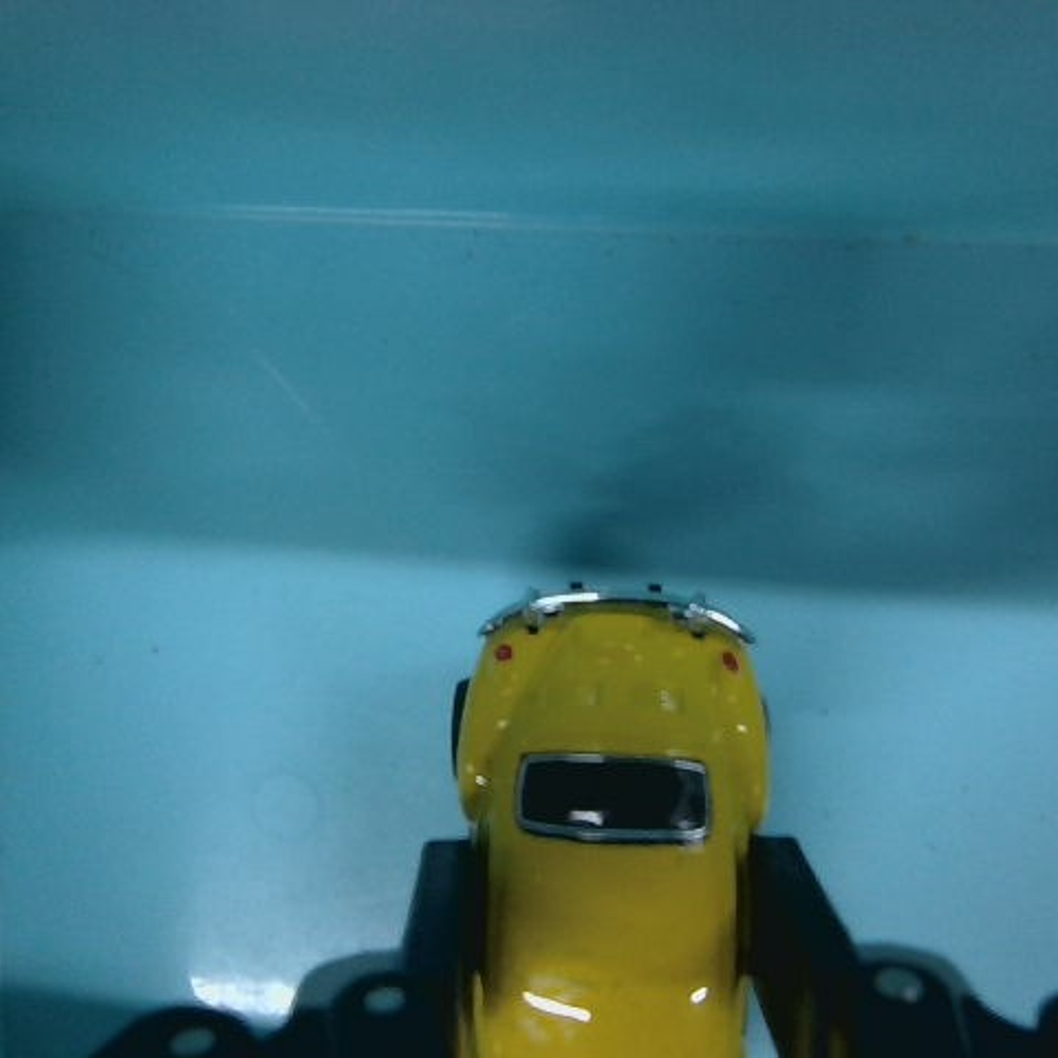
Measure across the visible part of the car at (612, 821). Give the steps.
Physical size ~ 4.2 cm
Endpoints: (468, 821), (761, 821)
Size in the image = 761 - 468 = 293 px
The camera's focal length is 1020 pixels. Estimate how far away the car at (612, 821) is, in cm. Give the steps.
Distance from the camera = focal length * physical size / size in the image = 1020 * 4.2 / 293 = 14.6 cm
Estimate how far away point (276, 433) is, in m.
0.19
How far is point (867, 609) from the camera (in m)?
0.18
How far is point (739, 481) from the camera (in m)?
0.18
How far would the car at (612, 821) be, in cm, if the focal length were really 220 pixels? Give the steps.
Distance from the camera = focal length * physical size / size in the image = 220 * 4.2 / 293 = 3.2 cm
